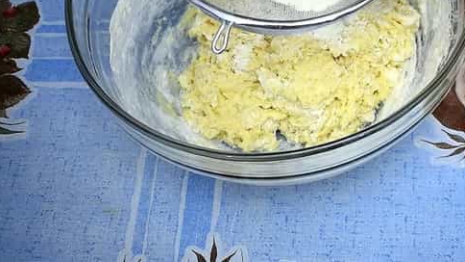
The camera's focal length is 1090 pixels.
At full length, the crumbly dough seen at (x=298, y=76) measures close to 0.15 metres.
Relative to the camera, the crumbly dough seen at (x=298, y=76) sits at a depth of 0.70 metres.
